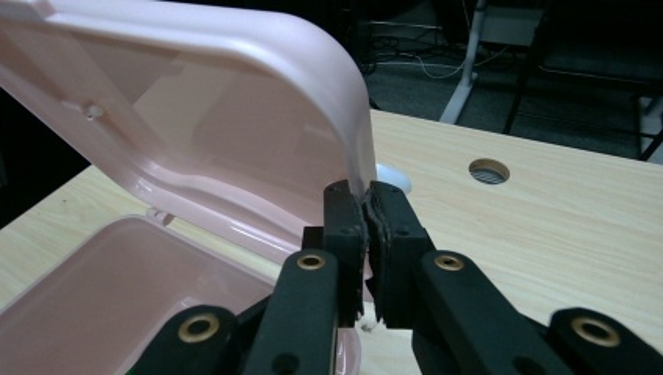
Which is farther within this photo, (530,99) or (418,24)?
(418,24)

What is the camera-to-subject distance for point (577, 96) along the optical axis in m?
1.586

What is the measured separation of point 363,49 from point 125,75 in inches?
74.70

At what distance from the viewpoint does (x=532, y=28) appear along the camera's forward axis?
136.8cm

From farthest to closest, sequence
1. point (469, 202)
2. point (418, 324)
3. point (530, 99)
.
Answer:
point (530, 99)
point (469, 202)
point (418, 324)

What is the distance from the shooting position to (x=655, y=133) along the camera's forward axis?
1338 millimetres

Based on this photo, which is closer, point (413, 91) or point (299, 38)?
point (299, 38)

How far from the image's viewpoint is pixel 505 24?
4.631ft

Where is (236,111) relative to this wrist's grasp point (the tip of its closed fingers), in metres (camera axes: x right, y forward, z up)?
(-0.053, 0.049, 0.042)

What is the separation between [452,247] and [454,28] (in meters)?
1.890

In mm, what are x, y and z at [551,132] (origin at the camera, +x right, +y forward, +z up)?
(930, 1426, 232)

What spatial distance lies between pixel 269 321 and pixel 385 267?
32 millimetres

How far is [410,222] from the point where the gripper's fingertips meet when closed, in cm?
3.2

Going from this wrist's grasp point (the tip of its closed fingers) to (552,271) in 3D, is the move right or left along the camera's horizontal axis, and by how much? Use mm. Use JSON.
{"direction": "right", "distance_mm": 210}

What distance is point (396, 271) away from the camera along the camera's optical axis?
76 millimetres

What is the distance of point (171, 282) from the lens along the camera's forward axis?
0.308 meters

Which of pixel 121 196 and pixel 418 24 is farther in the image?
pixel 418 24

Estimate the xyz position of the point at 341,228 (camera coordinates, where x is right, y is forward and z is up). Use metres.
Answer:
(0.003, 0.079, -0.010)

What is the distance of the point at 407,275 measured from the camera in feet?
0.248

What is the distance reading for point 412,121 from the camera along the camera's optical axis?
527mm

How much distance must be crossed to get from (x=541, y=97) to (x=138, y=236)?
1818 millimetres

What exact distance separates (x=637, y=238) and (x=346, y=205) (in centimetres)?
40.8

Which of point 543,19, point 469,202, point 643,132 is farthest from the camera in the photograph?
point 643,132

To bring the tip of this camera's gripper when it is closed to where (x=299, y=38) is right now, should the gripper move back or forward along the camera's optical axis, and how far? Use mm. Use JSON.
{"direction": "back", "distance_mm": 28}

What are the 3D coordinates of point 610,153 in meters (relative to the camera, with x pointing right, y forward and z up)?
(1.088, 1.312, 0.129)

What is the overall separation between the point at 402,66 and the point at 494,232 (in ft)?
5.714

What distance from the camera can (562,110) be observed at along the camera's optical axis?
152.4 centimetres
